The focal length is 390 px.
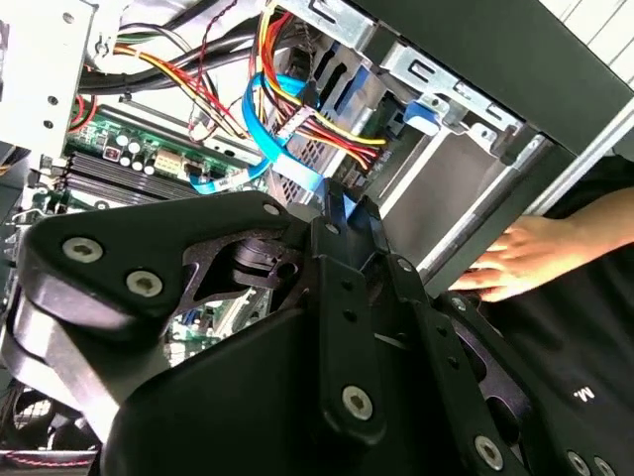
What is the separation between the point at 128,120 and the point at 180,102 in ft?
0.138

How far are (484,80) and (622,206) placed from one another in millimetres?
424

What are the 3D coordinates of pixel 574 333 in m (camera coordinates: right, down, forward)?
(0.367, 0.139, 0.551)

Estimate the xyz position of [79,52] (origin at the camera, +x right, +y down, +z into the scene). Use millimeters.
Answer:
(-81, -63, 133)

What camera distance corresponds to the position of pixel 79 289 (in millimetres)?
64

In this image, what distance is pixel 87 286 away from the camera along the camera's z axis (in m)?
0.064

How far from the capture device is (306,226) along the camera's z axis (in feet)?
0.398

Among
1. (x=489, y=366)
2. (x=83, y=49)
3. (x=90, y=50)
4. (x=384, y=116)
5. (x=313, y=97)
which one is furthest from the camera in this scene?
(x=90, y=50)

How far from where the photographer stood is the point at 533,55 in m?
0.159

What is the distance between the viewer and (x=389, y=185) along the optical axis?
21.4cm

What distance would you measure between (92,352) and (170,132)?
0.905 feet

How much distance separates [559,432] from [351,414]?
0.054 meters

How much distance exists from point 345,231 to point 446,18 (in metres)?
0.089

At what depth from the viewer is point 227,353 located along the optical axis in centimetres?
7.1

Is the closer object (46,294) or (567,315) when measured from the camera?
(46,294)

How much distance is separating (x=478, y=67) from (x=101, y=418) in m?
0.170

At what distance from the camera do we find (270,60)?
0.539 feet

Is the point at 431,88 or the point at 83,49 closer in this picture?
the point at 83,49

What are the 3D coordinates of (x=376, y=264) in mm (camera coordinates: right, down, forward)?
(20, 9, 129)

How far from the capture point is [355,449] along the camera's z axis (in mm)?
60

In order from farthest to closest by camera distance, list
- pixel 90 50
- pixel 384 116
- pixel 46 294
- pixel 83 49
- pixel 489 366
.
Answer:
1. pixel 90 50
2. pixel 384 116
3. pixel 83 49
4. pixel 489 366
5. pixel 46 294

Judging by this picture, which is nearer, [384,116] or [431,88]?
[431,88]

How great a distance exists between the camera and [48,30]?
0.416 feet
